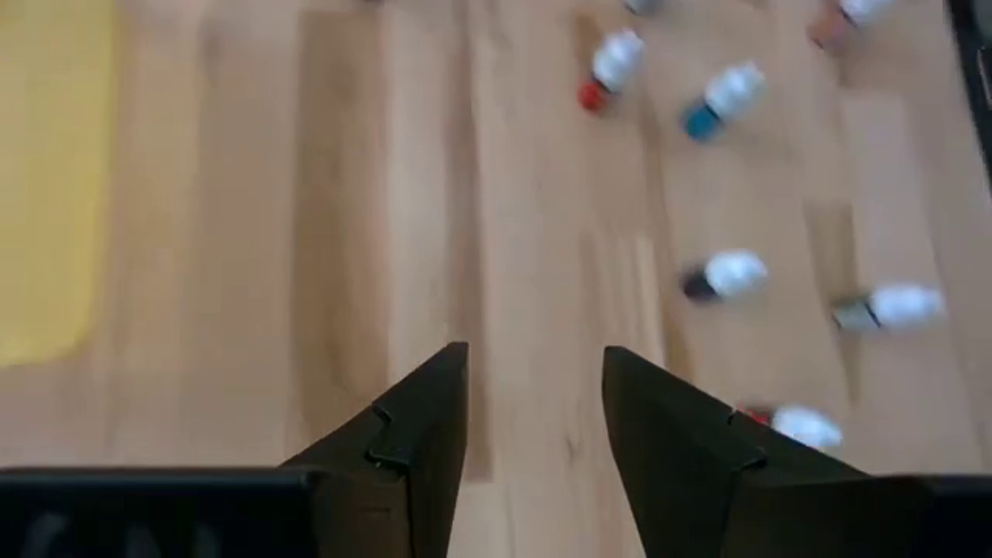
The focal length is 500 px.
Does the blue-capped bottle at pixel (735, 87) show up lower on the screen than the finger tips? no
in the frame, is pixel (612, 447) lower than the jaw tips yes
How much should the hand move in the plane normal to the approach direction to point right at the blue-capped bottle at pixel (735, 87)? right by 10.1 cm and up by 6.2 cm
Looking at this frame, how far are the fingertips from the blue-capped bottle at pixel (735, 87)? 19.6 cm
